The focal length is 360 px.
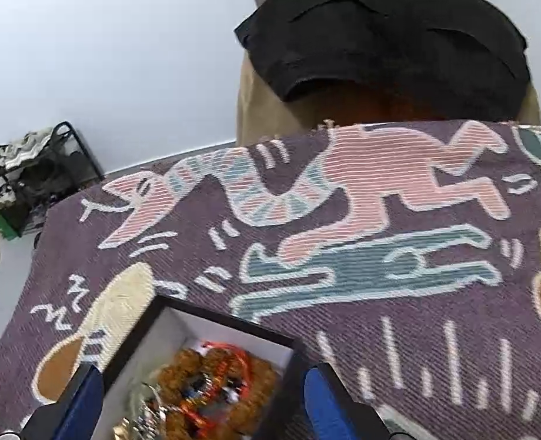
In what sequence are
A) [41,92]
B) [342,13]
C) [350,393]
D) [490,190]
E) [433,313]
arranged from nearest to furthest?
[350,393] < [433,313] < [490,190] < [342,13] < [41,92]

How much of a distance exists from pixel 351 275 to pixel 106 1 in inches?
61.24

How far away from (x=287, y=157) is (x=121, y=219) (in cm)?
19.9

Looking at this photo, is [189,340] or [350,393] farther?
[189,340]

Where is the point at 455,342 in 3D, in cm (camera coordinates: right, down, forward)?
(13.5, 7.9, 22.4)

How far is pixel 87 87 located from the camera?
1.492 m

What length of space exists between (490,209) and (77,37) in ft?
5.468

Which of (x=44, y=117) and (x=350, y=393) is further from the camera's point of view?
(x=44, y=117)

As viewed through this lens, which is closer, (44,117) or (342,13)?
(342,13)

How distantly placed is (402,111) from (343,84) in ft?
0.395

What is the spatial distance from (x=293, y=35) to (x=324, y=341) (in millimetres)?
442

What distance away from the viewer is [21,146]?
1.452 m

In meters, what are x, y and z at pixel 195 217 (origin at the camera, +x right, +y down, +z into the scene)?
(-0.077, -0.003, 0.371)

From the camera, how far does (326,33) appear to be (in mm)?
484

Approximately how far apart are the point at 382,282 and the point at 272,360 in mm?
114

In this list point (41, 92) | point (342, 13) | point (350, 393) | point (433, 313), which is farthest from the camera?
point (41, 92)

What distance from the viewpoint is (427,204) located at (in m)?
0.325

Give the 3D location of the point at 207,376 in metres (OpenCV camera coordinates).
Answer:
(-0.039, 0.102, 0.218)

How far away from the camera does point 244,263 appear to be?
1.024ft

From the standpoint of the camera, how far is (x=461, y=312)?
0.784ft

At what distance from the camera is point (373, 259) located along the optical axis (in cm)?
29.0

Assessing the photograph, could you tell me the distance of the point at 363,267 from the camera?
28.6 centimetres

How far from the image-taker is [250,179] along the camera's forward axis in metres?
0.386
